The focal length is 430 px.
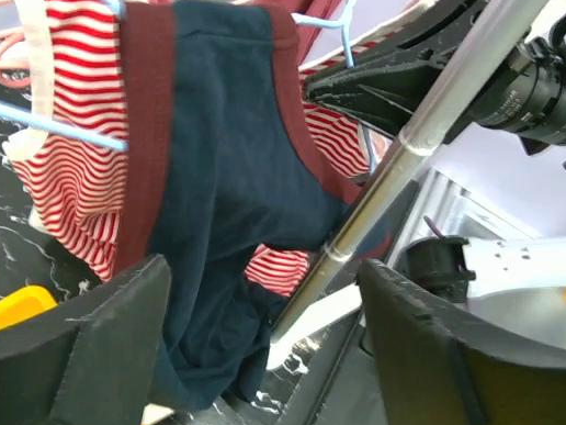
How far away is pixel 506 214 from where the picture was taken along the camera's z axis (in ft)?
2.710

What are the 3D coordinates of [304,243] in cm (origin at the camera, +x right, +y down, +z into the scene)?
(1.6, 2.3, 32.5)

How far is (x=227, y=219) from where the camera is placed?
0.812 feet

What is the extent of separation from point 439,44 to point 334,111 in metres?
0.085

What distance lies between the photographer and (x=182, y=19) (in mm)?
154

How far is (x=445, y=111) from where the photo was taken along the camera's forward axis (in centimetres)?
22.4

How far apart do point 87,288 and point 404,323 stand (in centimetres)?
49.8

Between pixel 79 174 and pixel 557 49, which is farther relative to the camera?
pixel 79 174

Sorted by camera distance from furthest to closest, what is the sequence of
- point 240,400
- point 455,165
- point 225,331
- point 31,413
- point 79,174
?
point 455,165 > point 240,400 > point 225,331 > point 79,174 > point 31,413

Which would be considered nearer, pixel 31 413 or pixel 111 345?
pixel 31 413

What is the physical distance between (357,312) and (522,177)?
406 millimetres

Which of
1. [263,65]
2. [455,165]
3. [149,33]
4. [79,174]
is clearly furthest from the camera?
[455,165]

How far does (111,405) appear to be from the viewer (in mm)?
96

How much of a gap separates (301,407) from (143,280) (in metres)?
0.463

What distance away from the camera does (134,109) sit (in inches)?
6.05

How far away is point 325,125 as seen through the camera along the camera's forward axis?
0.326 m

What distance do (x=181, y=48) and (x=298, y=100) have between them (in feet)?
0.281

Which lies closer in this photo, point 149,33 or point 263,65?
point 149,33

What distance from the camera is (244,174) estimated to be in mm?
224

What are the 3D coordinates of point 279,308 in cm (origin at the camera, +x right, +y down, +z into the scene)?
(-0.4, 10.4, 46.5)

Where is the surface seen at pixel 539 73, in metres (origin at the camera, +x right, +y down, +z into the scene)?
(0.164, -0.089, 0.275)

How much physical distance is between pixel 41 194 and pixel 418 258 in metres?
0.426

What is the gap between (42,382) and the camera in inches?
2.58
